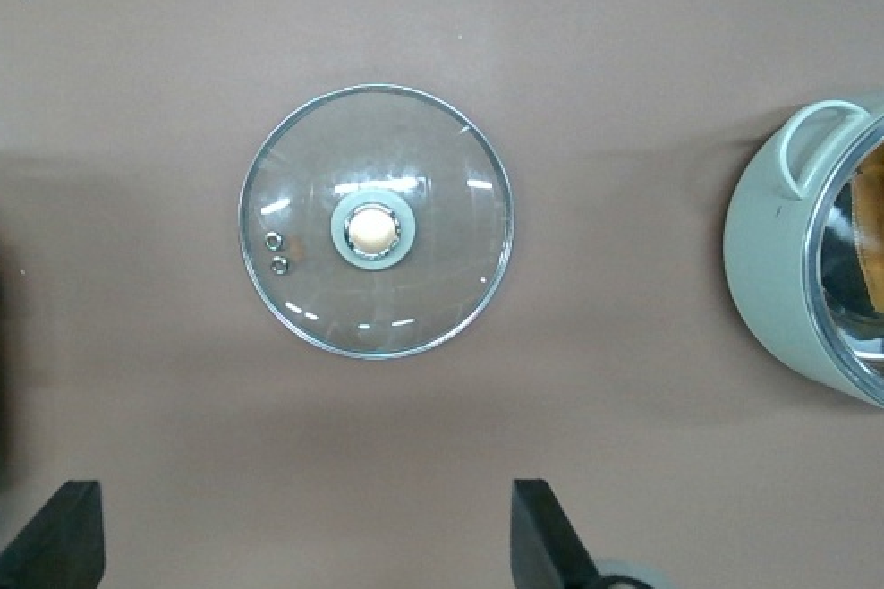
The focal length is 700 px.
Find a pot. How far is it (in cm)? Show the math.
Position in the image: (799, 280)
Opposite edges: (821, 102), (821, 382)
Apparent size = 382 - 102 = 280 px
Actual size ~ 20.6 cm
Distance from the camera = focal length * actual size / apparent size = 700 * 20.6 / 280 = 51.5 cm
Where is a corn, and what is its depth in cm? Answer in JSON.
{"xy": [874, 242], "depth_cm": 54.1}
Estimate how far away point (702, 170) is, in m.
0.593
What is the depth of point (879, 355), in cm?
52.8
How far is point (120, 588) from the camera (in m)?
0.645
